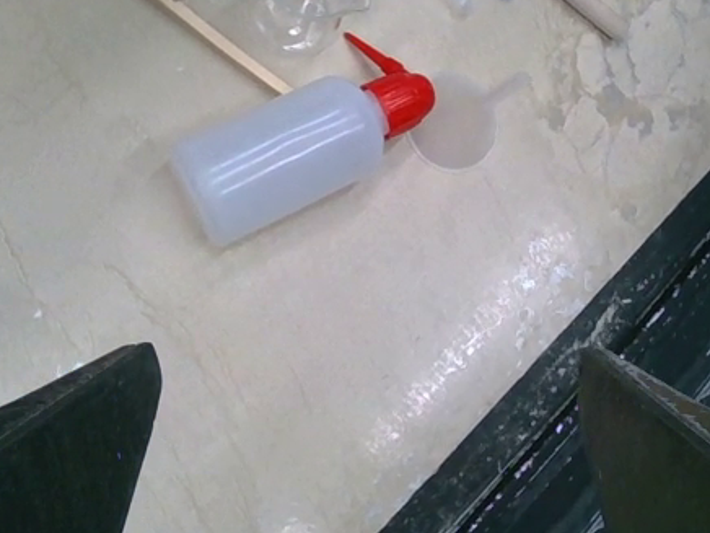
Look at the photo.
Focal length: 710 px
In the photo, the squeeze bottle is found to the left of the gripper.
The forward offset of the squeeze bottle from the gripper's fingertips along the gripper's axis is 19.2 centimeters.
